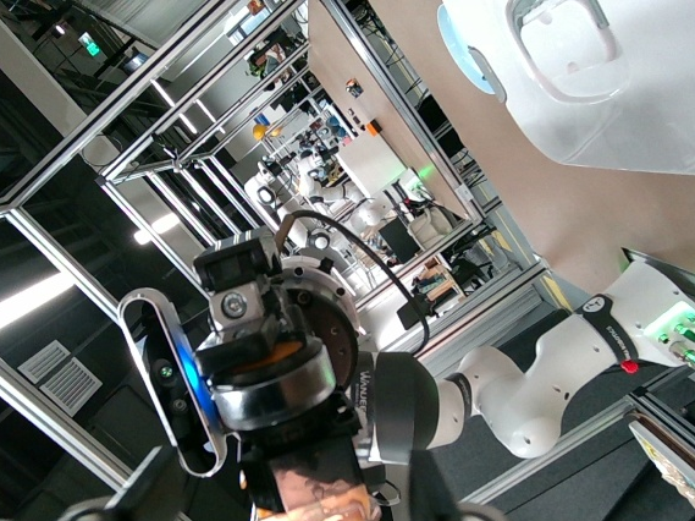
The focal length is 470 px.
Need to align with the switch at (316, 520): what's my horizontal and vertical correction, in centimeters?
right 0.5, down 6.9
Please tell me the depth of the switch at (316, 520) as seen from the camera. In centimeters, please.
25.0
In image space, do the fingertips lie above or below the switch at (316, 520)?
above
